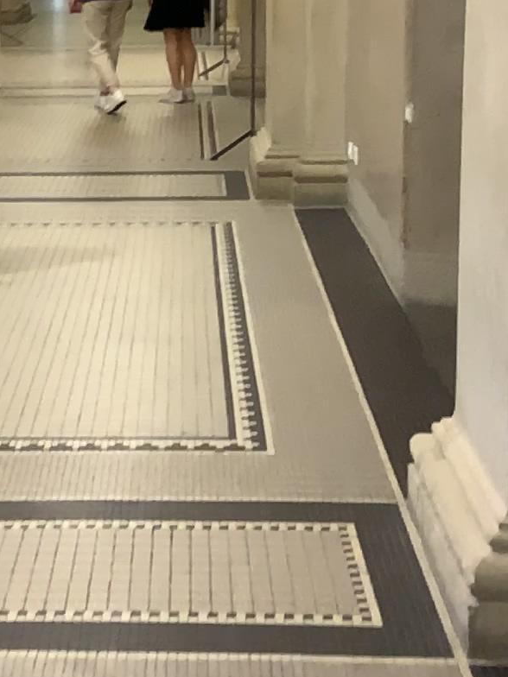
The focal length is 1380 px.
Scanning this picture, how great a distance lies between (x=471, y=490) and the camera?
3.09 m

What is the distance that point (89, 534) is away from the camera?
3.33m

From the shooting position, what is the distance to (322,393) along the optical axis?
426 cm

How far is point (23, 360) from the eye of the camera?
4554 mm

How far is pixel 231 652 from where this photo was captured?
2.85m

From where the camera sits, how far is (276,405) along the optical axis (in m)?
4.16

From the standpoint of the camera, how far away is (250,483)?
3.63 metres

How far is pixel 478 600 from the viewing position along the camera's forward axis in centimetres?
288
